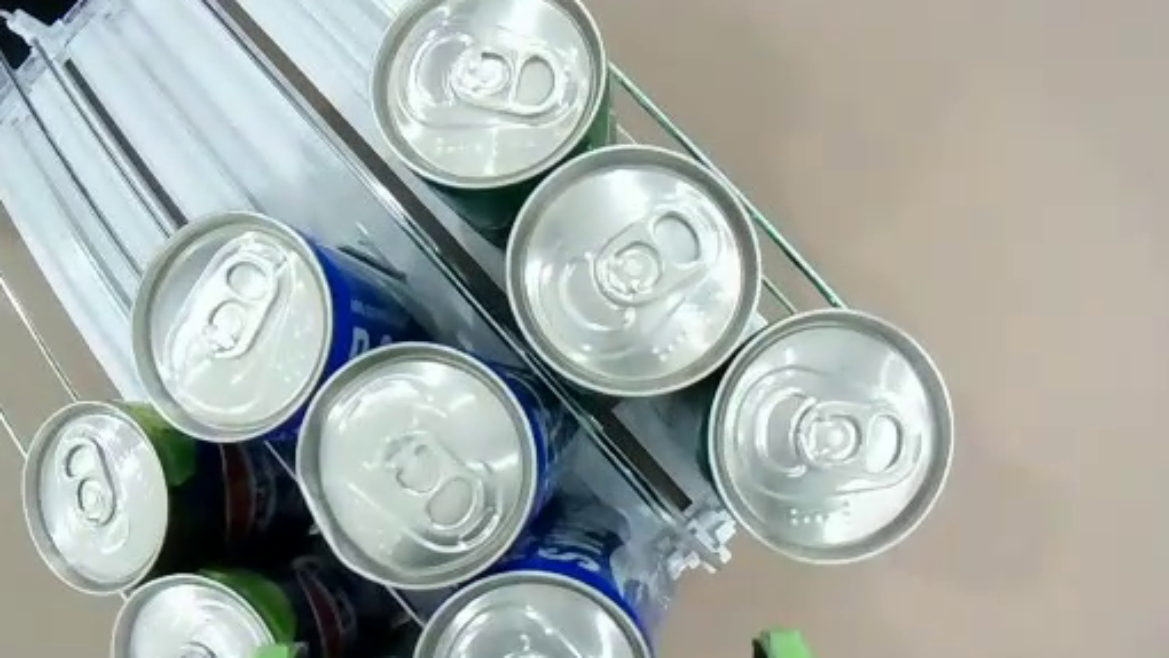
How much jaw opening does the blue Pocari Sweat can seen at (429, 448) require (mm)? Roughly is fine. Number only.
53

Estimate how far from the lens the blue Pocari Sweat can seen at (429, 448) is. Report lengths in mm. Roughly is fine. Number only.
169

